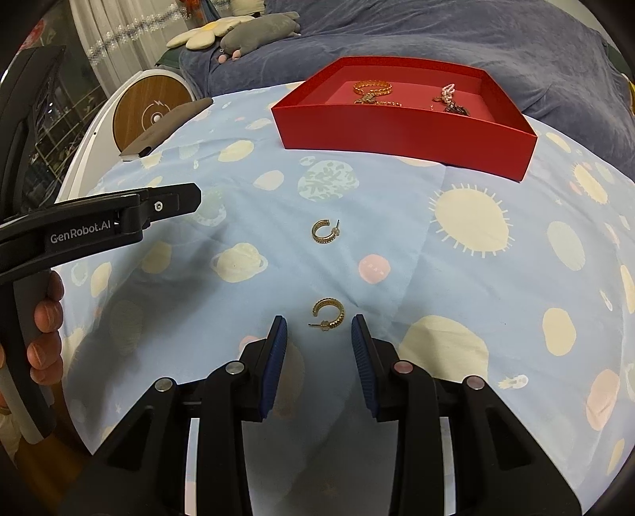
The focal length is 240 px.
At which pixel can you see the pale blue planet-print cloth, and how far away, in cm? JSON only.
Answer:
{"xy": [456, 278], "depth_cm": 12.9}

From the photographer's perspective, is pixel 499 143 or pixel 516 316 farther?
pixel 499 143

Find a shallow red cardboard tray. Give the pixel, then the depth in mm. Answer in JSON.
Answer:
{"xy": [397, 127], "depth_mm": 172}

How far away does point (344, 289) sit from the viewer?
14.0cm

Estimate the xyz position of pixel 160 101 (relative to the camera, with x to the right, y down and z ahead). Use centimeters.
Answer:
(-72.2, -71.7, 77.1)

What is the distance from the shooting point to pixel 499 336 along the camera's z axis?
4.07 inches

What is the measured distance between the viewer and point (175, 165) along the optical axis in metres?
0.28

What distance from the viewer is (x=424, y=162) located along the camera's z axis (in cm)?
18.6

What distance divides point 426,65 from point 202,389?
450 mm

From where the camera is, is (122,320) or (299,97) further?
(299,97)

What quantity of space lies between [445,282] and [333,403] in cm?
9.2

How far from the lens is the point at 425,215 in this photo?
6.21 inches

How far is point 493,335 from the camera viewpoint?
10.5 cm

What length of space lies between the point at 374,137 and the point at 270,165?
0.10 metres

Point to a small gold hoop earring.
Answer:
(329,313)

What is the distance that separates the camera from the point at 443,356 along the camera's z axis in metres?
0.11

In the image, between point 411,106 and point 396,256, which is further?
point 411,106

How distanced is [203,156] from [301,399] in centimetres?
29.3

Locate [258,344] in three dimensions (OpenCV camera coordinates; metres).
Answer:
(-0.025, 0.037, 0.098)

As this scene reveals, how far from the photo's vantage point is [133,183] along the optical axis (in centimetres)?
29.4
